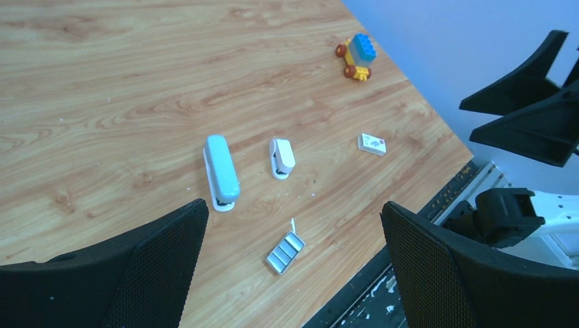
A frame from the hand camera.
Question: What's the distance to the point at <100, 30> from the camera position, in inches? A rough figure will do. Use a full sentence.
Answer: The point at <100, 30> is at a depth of 18 inches.

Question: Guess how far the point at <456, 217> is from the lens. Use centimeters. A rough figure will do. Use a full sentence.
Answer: The distance between the lens and the point at <456, 217> is 59 centimeters.

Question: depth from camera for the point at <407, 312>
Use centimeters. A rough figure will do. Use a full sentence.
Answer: The distance from the camera to the point at <407, 312> is 11 centimeters.

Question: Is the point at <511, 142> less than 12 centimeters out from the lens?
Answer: no

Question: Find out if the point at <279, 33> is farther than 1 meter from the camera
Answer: no

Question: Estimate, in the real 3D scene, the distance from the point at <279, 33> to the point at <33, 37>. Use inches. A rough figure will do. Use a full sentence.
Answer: Going straight from the point at <279, 33> to the point at <33, 37> covers 17 inches.

